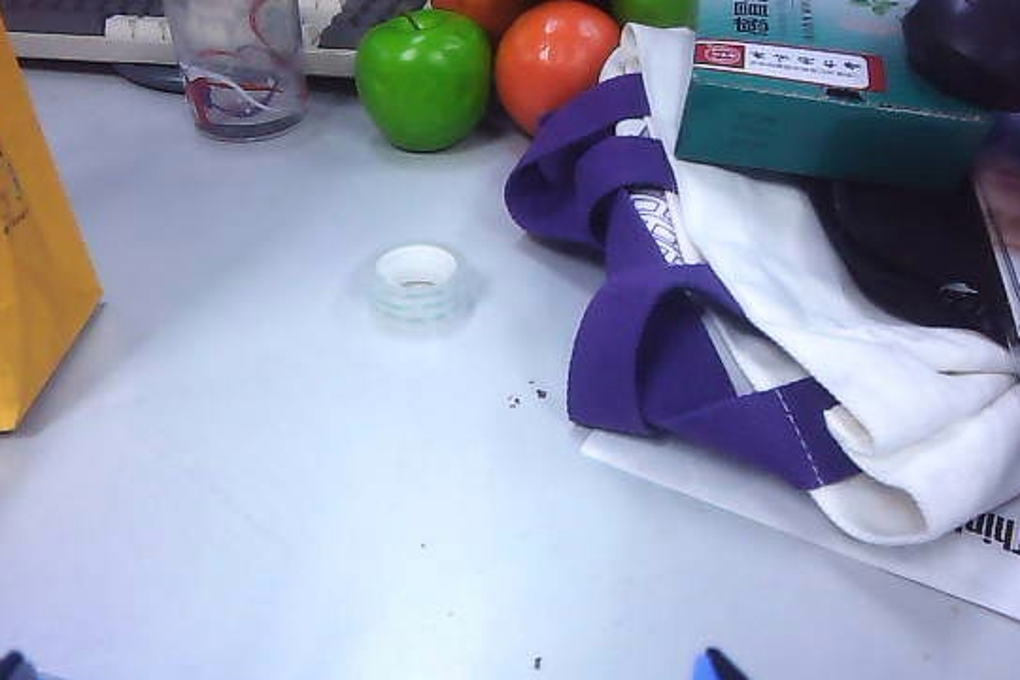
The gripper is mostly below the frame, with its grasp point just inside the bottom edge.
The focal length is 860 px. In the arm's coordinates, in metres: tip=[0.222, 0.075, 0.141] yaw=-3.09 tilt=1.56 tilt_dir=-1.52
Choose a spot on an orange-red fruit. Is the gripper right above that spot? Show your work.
Orange-red fruit: at (560, 65)
Spot straight below the gripper: below the image
Error right in the image ≈ 0.062 m
Error up in the image ≈ 0.409 m
Image right, in the arm's axes = (cos(yaw), sin(yaw)) = (cos(-3.09), sin(-3.09)) = (-0.999, -0.052)
Image up, in the arm's axes = (-sin(yaw), cos(yaw)) = (0.052, -0.999)
Move = error right × image right + error up × image up = 0.062 × (-0.999, -0.052) + 0.409 × (0.052, -0.999) = (-0.041, -0.412) m
Goal = tip + move = (0.222, 0.075) + (-0.041, -0.412) = (0.181, -0.337) m
Length of the move = √((-0.041)² + (-0.412)²) = 0.414 m
Lined up (within 0.02 m)? 0.414 ≥ 0.02, so no
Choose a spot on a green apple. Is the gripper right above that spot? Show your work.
Green apple: at (425, 76)
Spot straight below the gripper: below the image
Error right in the image ≈ -0.011 m
Error up in the image ≈ 0.411 m
Image right, in the arm's axes = (cos(yaw), sin(yaw)) = (cos(-3.09), sin(-3.09)) = (-0.999, -0.052)
Image up, in the arm's axes = (-sin(yaw), cos(yaw)) = (0.052, -0.999)
Move = error right × image right + error up × image up = -0.011 × (-0.999, -0.052) + 0.411 × (0.052, -0.999) = (0.032, -0.410) m
Goal = tip + move = (0.222, 0.075) + (0.032, -0.410) = (0.254, -0.335) m
Length of the move = √(0.032² + (-0.410)²) = 0.411 m
Lined up (within 0.02 m)? 0.411 ≥ 0.02, so no
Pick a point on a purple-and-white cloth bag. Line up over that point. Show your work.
Purple-and-white cloth bag: at (739, 335)
Spot straight below the gripper: below the image
Error right in the image ≈ 0.101 m
Error up in the image ≈ 0.181 m
Image right, in the arm's axes = (cos(yaw), sin(yaw)) = (cos(-3.09), sin(-3.09)) = (-0.999, -0.052)
Image up, in the arm's axes = (-sin(yaw), cos(yaw)) = (0.052, -0.999)
Move = error right × image right + error up × image up = 0.101 × (-0.999, -0.052) + 0.181 × (0.052, -0.999) = (-0.091, -0.186) m
Goal = tip + move = (0.222, 0.075) + (-0.091, -0.186) = (0.131, -0.111) m
Length of the move = √((-0.091)² + (-0.186)²) = 0.207 m
Lined up before moving (within 0.02 m)? 0.207 ≥ 0.02, so no
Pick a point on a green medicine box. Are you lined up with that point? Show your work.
Green medicine box: at (826, 61)
Spot straight below the gripper: below the image
Error right in the image ≈ 0.149 m
Error up in the image ≈ 0.275 m
Image right, in the arm's axes = (cos(yaw), sin(yaw)) = (cos(-3.09), sin(-3.09)) = (-0.999, -0.052)
Image up, in the arm's axes = (-sin(yaw), cos(yaw)) = (0.052, -0.999)
Move = error right × image right + error up × image up = 0.149 × (-0.999, -0.052) + 0.275 × (0.052, -0.999) = (-0.135, -0.282) m
Goal = tip + move = (0.222, 0.075) + (-0.135, -0.282) = (0.087, -0.207) m
Length of the move = √((-0.135)² + (-0.282)²) = 0.313 m
Lined up (within 0.02 m)? 0.313 ≥ 0.02, so no
